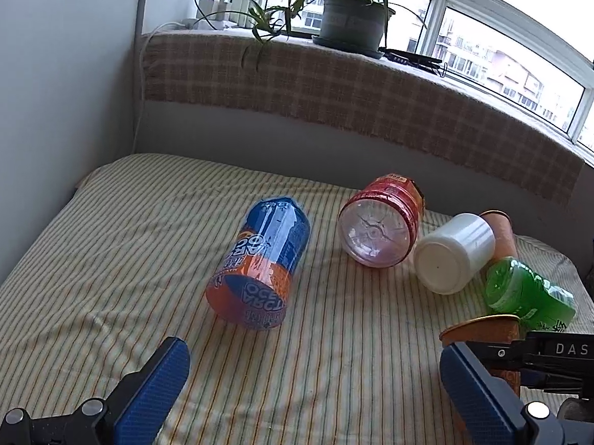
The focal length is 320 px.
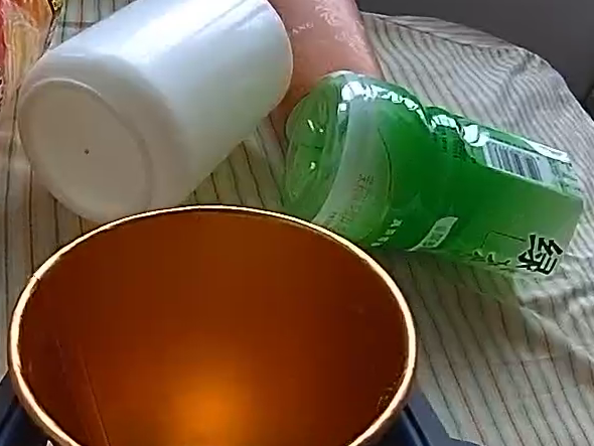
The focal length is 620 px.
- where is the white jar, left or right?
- Left
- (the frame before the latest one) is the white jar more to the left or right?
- Right
